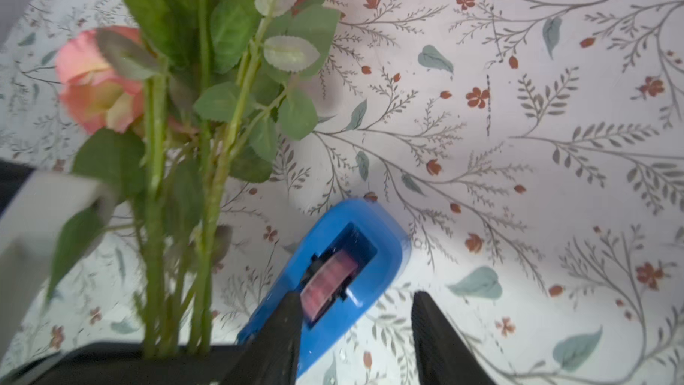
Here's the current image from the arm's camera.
Question: If I put my fingers on the left side of the bouquet, from the camera's view, are they between the bouquet and the blue tape dispenser?
Answer: no

Question: Looking through the wrist camera, on which side of the gripper would you find the bouquet: right or left?
Answer: left

Question: Reading the image line by line, starting at the top like a page of text, which of the blue tape dispenser or the bouquet comes later?
Answer: the blue tape dispenser

